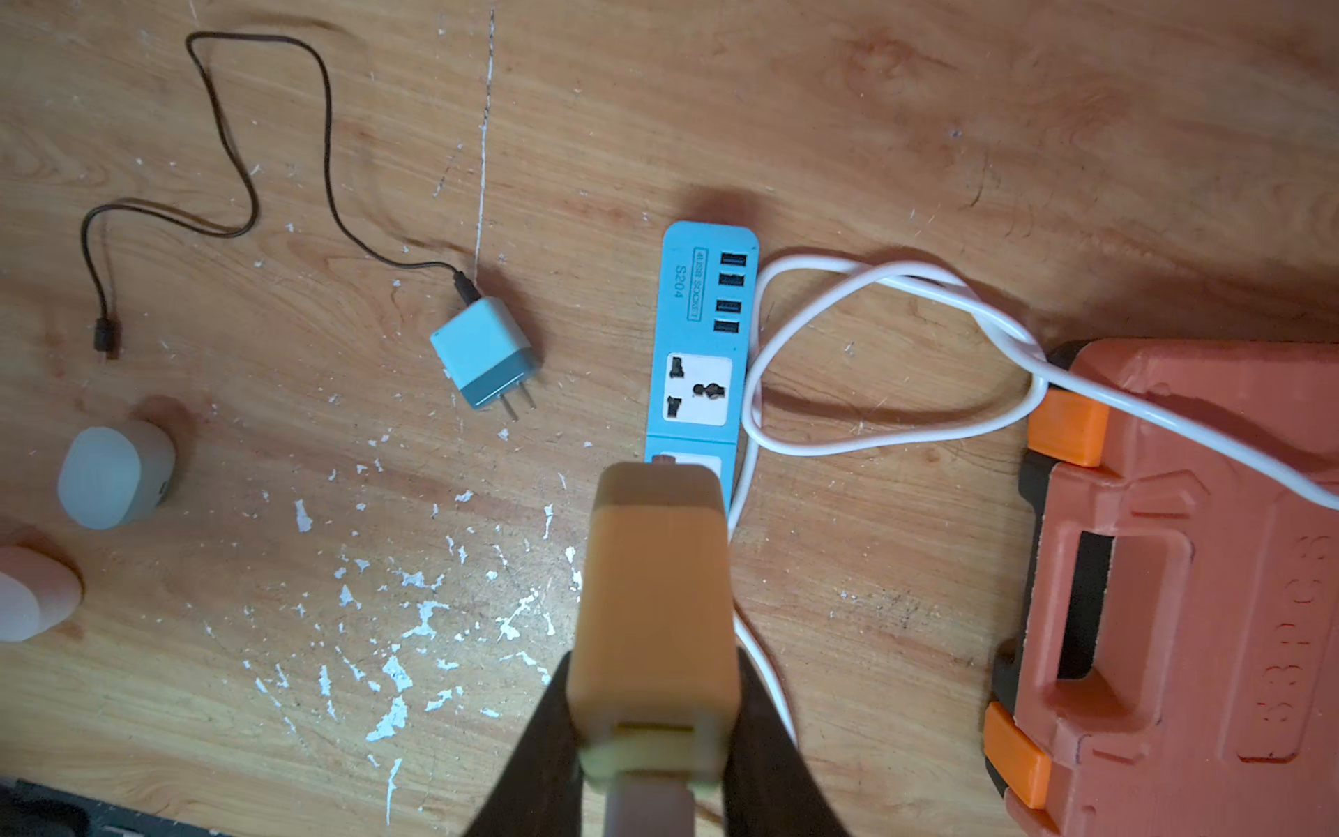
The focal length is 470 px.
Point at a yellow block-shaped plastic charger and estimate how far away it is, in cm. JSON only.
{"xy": [653, 678], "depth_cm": 6.9}
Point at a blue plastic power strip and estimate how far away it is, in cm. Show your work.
Location: (708, 254)
Edges: (654, 358), (745, 368)
Size in pixels = √((745 - 654)² + (368 - 358)²) = 92 px
Real size ≈ 4.8 cm
Depth = focal length · real size / size in pixels = 470 · 4.8 / 92 = 24.5 cm
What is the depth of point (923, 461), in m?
0.284
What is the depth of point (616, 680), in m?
0.069
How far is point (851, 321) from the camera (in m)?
0.272
